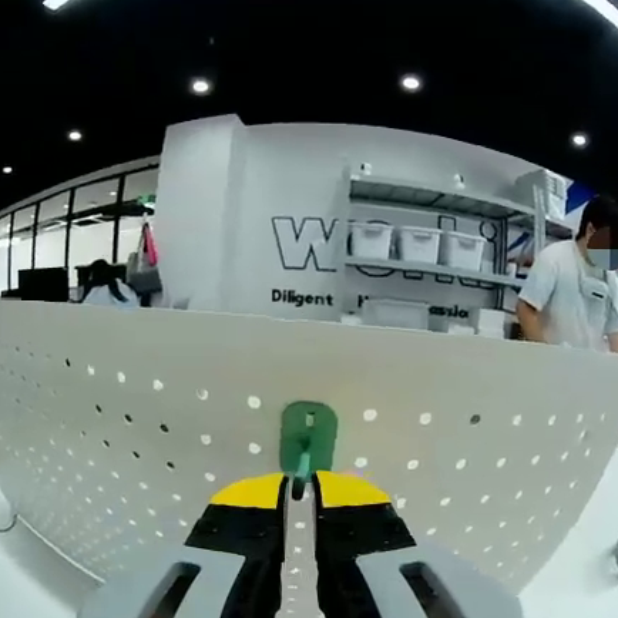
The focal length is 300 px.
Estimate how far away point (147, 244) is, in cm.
226.2
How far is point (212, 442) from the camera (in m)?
0.142
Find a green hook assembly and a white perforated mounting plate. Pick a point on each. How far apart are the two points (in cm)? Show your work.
Green hook assembly: pixel (306, 436), depth: about 13.1 cm
White perforated mounting plate: pixel (123, 409), depth: about 14.8 cm
Gap in the image plane: about 10.5 cm
Depth gap = 14.8 - 13.1 = 1.7 cm
Total distance = sqrt(gap in the image plane^2 + depth gap^2) = sqrt(10.5^2 + 1.7^2) = 10.6 cm
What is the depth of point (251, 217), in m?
2.495
